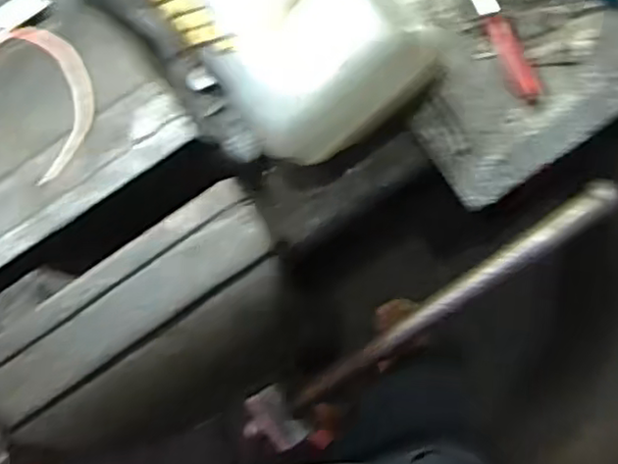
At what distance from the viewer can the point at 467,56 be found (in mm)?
609

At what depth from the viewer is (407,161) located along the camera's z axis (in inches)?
26.00

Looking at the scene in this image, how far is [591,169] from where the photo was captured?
1.320 meters

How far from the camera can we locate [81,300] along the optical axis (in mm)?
407

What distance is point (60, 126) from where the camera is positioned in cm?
41.8

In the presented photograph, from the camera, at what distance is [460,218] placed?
4.858 ft

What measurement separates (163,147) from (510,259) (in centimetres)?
24.4

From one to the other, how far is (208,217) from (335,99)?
138mm

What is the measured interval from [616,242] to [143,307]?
3.884ft

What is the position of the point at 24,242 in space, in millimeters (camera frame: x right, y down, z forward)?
(-162, 6, 411)

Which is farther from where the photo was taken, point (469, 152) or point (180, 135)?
point (469, 152)

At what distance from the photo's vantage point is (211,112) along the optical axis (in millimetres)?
627

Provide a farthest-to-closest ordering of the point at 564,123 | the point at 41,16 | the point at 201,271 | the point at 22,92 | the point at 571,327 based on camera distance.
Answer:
the point at 571,327 → the point at 564,123 → the point at 41,16 → the point at 22,92 → the point at 201,271

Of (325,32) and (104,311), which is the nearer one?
(104,311)

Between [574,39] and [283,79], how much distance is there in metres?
0.317

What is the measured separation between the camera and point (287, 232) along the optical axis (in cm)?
64.4

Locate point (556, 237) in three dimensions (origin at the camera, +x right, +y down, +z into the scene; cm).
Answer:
(17.6, 0.4, 43.4)

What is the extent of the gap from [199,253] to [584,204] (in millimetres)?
259

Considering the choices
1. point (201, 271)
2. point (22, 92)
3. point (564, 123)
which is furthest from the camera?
point (564, 123)

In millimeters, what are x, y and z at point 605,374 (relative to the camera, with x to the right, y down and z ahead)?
(667, 321, 1359)

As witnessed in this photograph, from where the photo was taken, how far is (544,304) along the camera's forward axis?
1404mm

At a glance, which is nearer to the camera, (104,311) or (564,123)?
(104,311)

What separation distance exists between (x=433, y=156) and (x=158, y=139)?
0.312 metres
